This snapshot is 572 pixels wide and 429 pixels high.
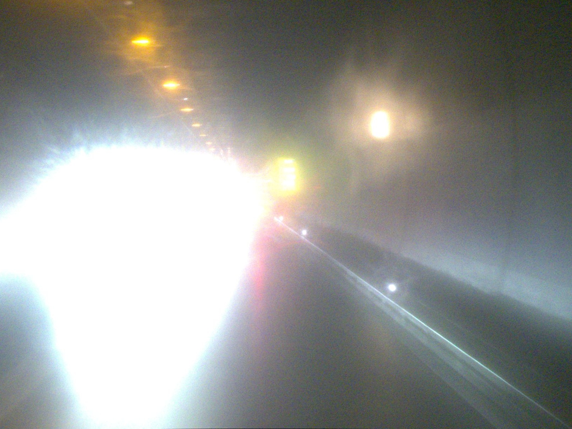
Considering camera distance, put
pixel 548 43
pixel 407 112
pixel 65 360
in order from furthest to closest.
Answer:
1. pixel 407 112
2. pixel 548 43
3. pixel 65 360

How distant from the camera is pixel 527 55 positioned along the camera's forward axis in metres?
15.0

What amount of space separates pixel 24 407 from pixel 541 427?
358 centimetres

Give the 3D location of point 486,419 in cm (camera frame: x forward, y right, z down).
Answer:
(848, 138, 140)

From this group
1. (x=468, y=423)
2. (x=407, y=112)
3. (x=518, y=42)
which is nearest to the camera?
(x=468, y=423)

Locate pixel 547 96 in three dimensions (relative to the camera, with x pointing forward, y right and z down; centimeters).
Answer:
(1417, 301, -135)

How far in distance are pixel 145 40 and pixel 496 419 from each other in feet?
64.6

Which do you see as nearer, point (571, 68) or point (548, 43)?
point (571, 68)

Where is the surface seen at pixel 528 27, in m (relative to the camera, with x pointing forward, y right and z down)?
(14.41, 2.85, -2.18)

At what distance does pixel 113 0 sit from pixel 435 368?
41.2 ft

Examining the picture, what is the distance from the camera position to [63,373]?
1039 centimetres

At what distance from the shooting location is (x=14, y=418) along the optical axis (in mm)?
8234

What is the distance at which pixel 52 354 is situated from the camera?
11258 millimetres

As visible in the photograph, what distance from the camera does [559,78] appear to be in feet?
44.2

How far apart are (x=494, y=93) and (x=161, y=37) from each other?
1144 cm

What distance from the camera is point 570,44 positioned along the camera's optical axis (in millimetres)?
12895

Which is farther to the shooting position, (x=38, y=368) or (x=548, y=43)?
(x=548, y=43)

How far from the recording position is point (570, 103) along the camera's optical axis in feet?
42.9

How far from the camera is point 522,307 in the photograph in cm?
1455

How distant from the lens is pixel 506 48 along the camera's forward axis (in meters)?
16.0

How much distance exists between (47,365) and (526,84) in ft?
23.5

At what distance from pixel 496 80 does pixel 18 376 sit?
931 centimetres
